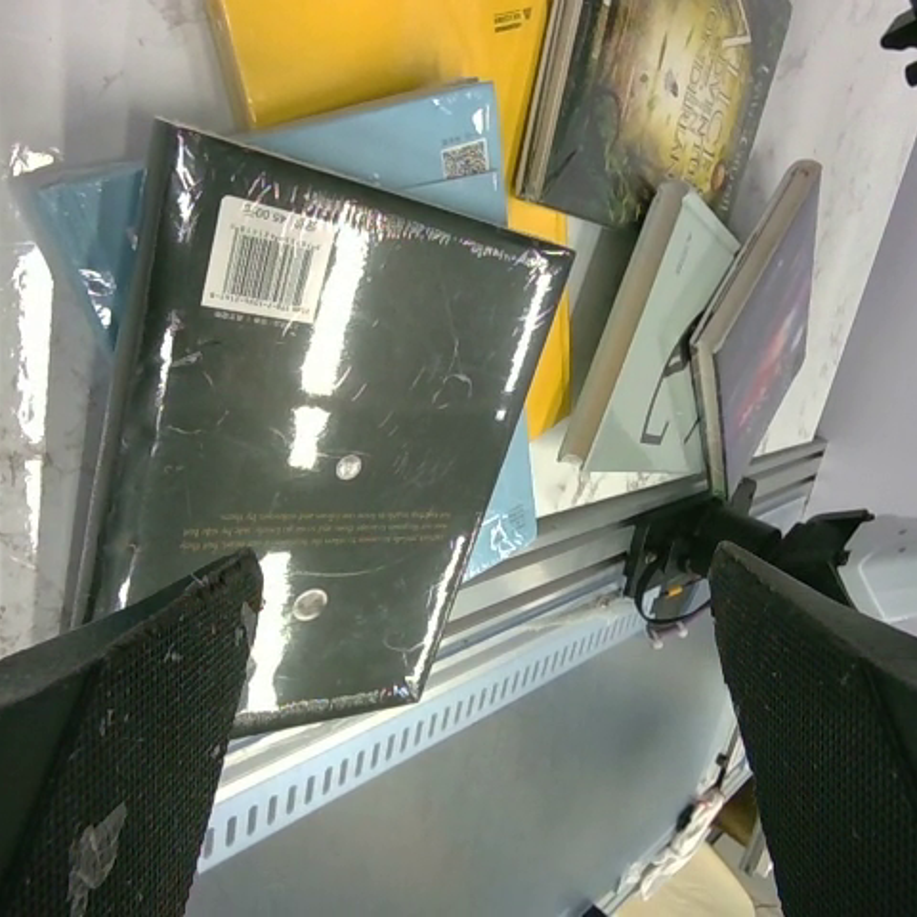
If a printer prints this photo starting from its bottom edge, which of the black book at x=331, y=342 or the blue book at x=404, y=142 gets printed first? the black book
With y measured downward from the top of the image, whose center has the lower y number, the blue book at x=404, y=142 or the black book at x=331, y=342? the blue book
